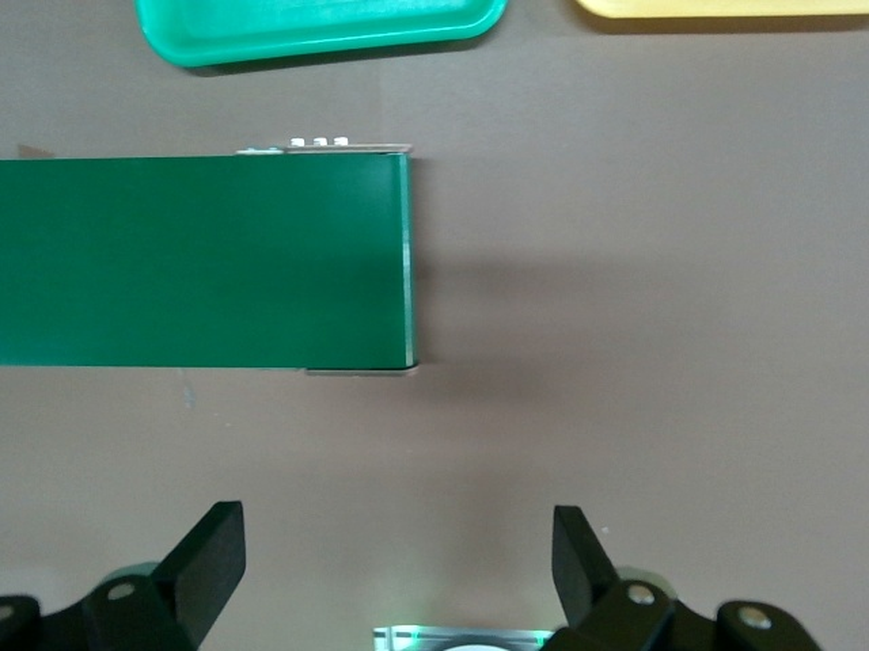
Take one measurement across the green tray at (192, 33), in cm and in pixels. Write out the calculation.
Actual size: about 23.2 cm
Opposite edges: (144, 33), (481, 33)
Apparent size = 481 - 144 = 337 px
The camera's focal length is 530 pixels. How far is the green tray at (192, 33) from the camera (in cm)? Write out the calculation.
Depth = focal length * actual size / apparent size = 530 * 23.2 / 337 = 36.5 cm
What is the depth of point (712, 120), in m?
0.381
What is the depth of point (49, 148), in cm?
41.3
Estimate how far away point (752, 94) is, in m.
0.374
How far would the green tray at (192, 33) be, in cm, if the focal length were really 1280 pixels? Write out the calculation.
Depth = focal length * actual size / apparent size = 1280 * 23.2 / 337 = 88.1 cm
